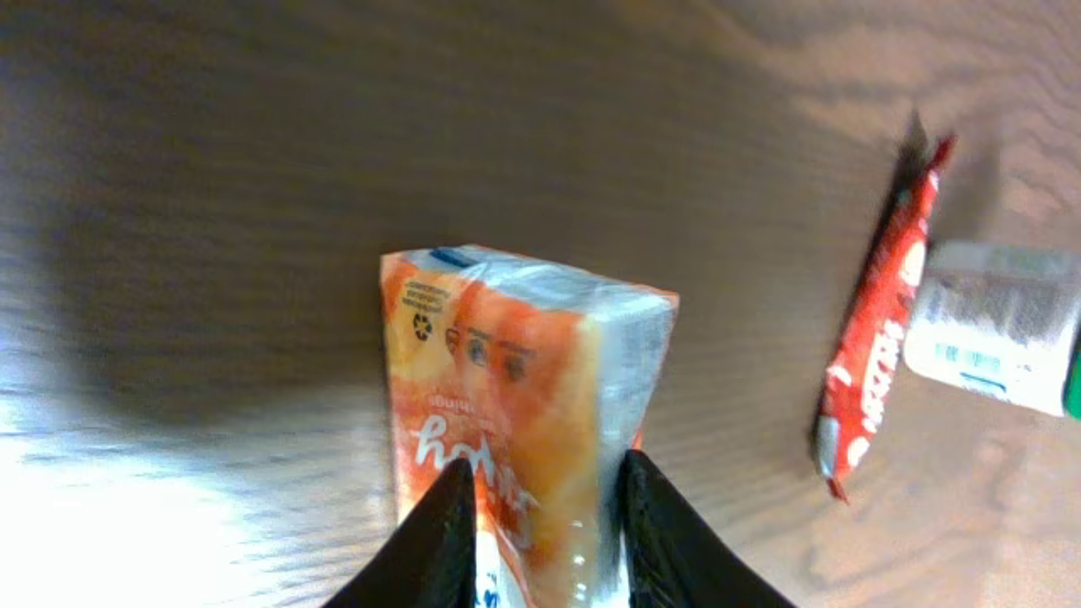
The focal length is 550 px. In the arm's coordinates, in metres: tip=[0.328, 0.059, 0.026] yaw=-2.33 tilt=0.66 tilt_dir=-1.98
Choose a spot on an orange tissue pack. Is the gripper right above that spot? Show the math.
Orange tissue pack: pixel (507, 338)
Going straight down, the gripper lands at: (534, 502)
Offset right in the picture ~ -0.008 m
Offset up in the picture ~ 0.031 m
Picture right, in the arm's axes = (cos(yaw), sin(yaw)) = (cos(-2.33), sin(-2.33)) = (-0.688, -0.725)
Picture up, in the arm's axes = (-sin(yaw), cos(yaw)) = (0.725, -0.688)
Move = offset right * picture right + offset up * picture up = -0.008 * (-0.688, -0.725) + 0.031 * (0.725, -0.688) = (0.028, -0.016) m
Target = tip + move = (0.328, 0.059) + (0.028, -0.016) = (0.356, 0.043) m
Distance to move = sqrt(0.028**2 + (-0.016)**2) = 0.032 m
Lined up (within 0.02 m)? 0.032 >= 0.02, so no
